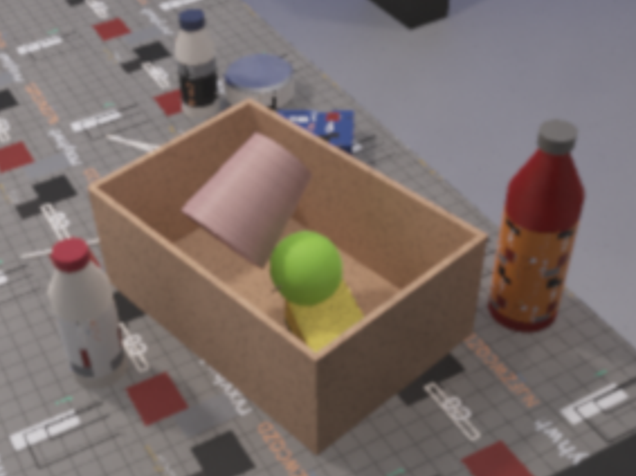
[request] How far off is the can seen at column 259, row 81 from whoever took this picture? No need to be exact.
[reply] The depth is 1.17m.
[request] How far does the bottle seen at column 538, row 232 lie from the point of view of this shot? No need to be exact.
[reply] It's 0.83m away.
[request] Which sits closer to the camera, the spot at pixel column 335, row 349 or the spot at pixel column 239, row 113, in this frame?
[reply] The spot at pixel column 335, row 349 is closer.
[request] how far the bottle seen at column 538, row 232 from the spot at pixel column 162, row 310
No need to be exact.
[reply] I'd say 0.34m.
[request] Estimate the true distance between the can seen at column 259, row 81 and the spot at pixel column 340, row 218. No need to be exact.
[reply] About 0.28m apart.
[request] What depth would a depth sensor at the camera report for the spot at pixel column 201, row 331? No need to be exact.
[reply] Close to 0.85m.
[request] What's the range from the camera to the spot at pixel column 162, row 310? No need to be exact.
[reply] Its depth is about 0.90m.
